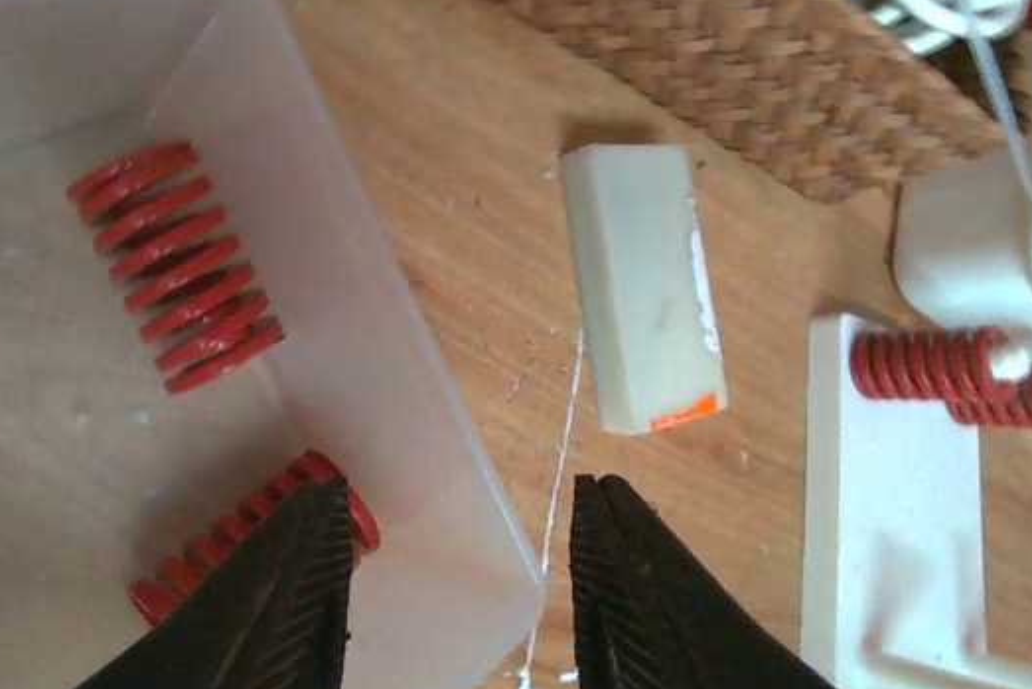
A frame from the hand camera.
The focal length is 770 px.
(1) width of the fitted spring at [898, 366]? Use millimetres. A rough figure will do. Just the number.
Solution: 27
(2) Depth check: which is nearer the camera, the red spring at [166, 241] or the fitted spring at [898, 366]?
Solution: red spring
